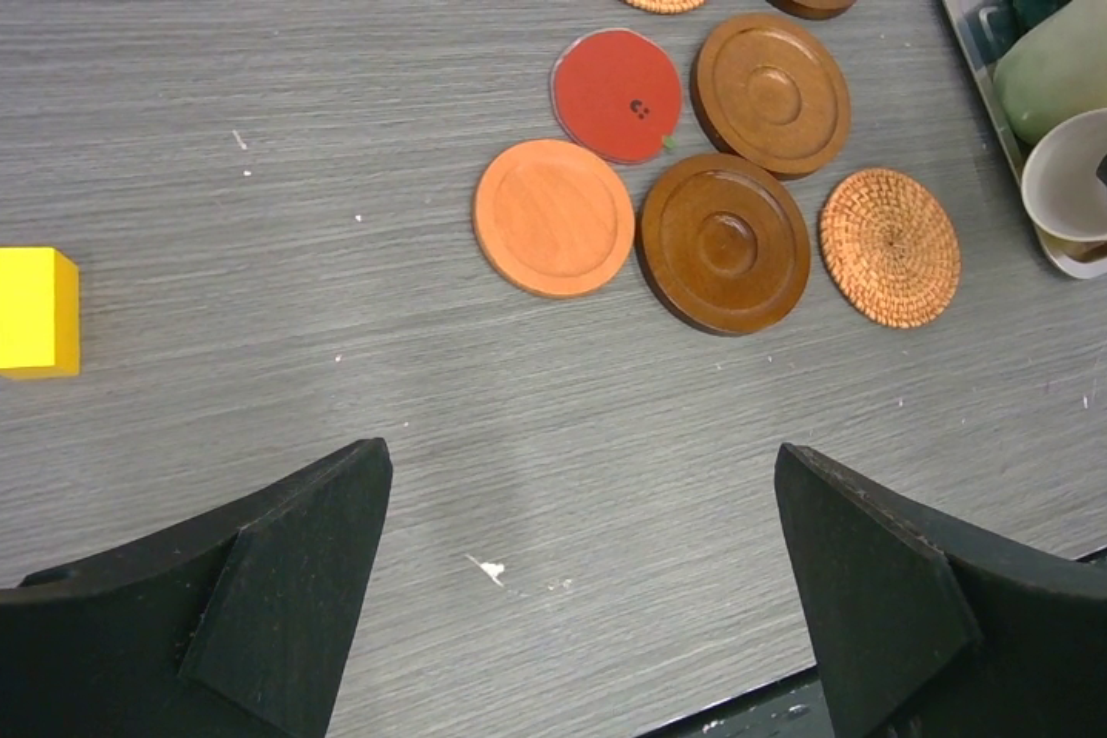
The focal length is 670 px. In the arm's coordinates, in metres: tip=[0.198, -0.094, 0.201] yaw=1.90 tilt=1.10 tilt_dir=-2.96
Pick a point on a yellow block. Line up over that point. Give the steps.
Yellow block: pixel (28, 273)
Spot straight below the gripper: (473, 484)
Offset right in the picture ≈ -0.188 m
Offset up in the picture ≈ 0.081 m
Picture right, in the arm's axes = (cos(yaw), sin(yaw)) = (cos(1.90), sin(1.90)) = (-0.323, 0.946)
Picture up, in the arm's axes = (-sin(yaw), cos(yaw)) = (-0.946, -0.323)
Move = offset right × picture right + offset up × picture up = -0.188 × (-0.323, 0.946) + 0.081 × (-0.946, -0.323) = (-0.016, -0.204) m
Goal = tip + move = (0.198, -0.094) + (-0.016, -0.204) = (0.182, -0.298) m
Distance to move = √((-0.016)² + (-0.204)²) = 0.205 m
Lined up before moving (within 0.02 m)? 0.205 ≥ 0.02, so no
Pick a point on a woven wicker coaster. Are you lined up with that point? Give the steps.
Woven wicker coaster: pixel (889, 245)
Spot straight below the gripper: (473, 484)
Offset right in the picture ≈ 0.259 m
Offset up in the picture ≈ 0.155 m
Picture right, in the arm's axes = (cos(yaw), sin(yaw)) = (cos(1.90), sin(1.90)) = (-0.323, 0.946)
Picture up, in the arm's axes = (-sin(yaw), cos(yaw)) = (-0.946, -0.323)
Move = offset right × picture right + offset up × picture up = 0.259 × (-0.323, 0.946) + 0.155 × (-0.946, -0.323) = (-0.230, 0.195) m
Goal = tip + move = (0.198, -0.094) + (-0.230, 0.195) = (-0.032, 0.101) m
Distance to move = √((-0.230)² + 0.195²) = 0.302 m
Lined up (within 0.02 m)? 0.302 ≥ 0.02, so no
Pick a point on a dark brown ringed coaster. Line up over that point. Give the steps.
Dark brown ringed coaster: pixel (725, 238)
Spot straight below the gripper: (473, 484)
Offset right in the picture ≈ 0.141 m
Offset up in the picture ≈ 0.144 m
Picture right, in the arm's axes = (cos(yaw), sin(yaw)) = (cos(1.90), sin(1.90)) = (-0.323, 0.946)
Picture up, in the arm's axes = (-sin(yaw), cos(yaw)) = (-0.946, -0.323)
Move = offset right × picture right + offset up × picture up = 0.141 × (-0.323, 0.946) + 0.144 × (-0.946, -0.323) = (-0.182, 0.087) m
Goal = tip + move = (0.198, -0.094) + (-0.182, 0.087) = (0.016, -0.007) m
Distance to move = √((-0.182)² + 0.087²) = 0.202 m
Lined up before moving (within 0.02 m)? 0.202 ≥ 0.02, so no
